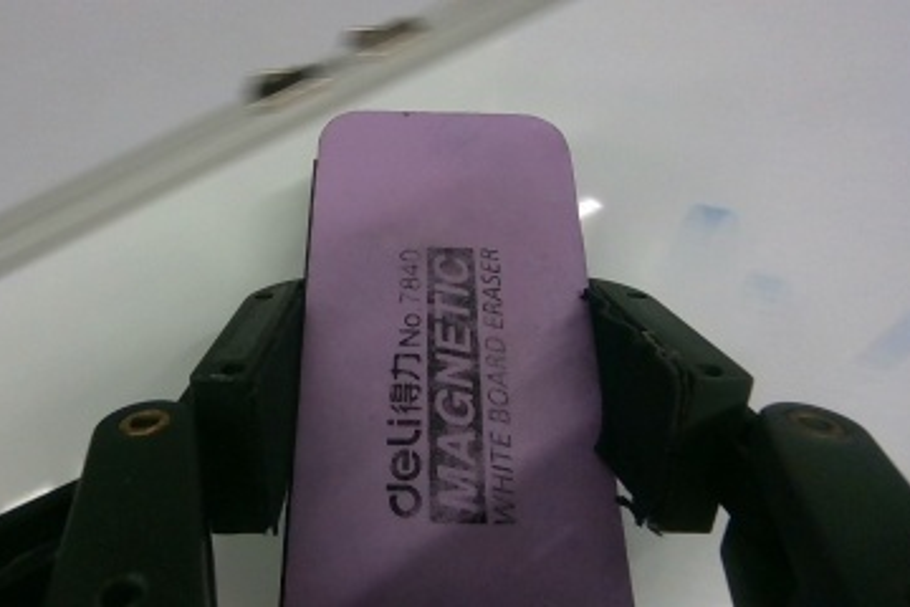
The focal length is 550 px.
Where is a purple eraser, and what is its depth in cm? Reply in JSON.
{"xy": [456, 512], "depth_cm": 7.6}
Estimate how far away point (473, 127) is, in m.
0.100
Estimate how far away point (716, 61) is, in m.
0.152
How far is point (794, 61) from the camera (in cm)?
15.1
